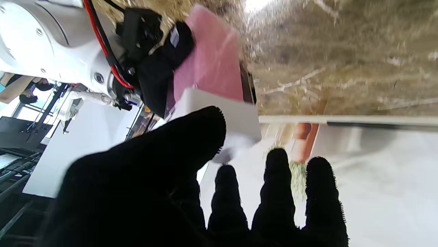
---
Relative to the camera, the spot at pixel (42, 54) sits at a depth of 20.1 cm.
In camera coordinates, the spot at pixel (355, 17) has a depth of 23.9 cm.
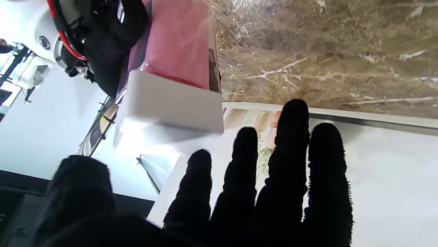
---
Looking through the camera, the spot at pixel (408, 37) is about 23.5 cm away.
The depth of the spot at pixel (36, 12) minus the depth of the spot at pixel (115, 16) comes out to 5.0 cm.
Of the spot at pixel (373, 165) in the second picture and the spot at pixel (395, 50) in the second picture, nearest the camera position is the spot at pixel (395, 50) in the second picture.
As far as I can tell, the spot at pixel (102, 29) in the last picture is 13.2 cm from the camera.
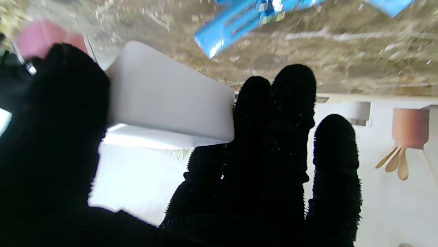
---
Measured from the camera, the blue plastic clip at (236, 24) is 17.2 cm away.
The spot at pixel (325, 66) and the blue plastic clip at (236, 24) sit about 26.8 cm from each other.
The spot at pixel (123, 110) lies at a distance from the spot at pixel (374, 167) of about 59.2 cm.
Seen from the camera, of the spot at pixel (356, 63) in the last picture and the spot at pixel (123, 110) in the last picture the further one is the spot at pixel (356, 63) in the last picture.
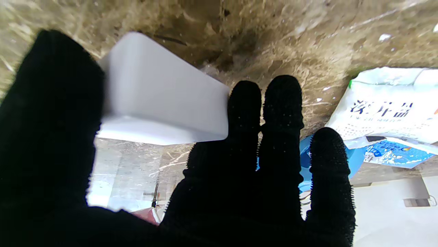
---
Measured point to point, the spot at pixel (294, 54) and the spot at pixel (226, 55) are 3.9 cm apart.
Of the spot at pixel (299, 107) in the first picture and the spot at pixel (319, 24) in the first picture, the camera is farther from the spot at pixel (299, 107) in the first picture.
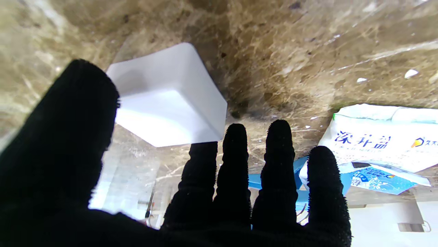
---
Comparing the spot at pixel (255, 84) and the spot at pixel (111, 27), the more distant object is the spot at pixel (255, 84).
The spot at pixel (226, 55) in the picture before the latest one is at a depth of 10.9 cm.
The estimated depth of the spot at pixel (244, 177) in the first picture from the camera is 87.0 cm.
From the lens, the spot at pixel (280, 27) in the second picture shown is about 31.6 cm away.
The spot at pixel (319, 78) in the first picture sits 39.2 cm from the camera.
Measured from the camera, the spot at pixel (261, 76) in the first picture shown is 47.7 cm away.
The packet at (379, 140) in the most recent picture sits 13.4 cm from the camera.
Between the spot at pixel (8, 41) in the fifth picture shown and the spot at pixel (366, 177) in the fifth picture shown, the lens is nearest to the spot at pixel (8, 41) in the fifth picture shown.
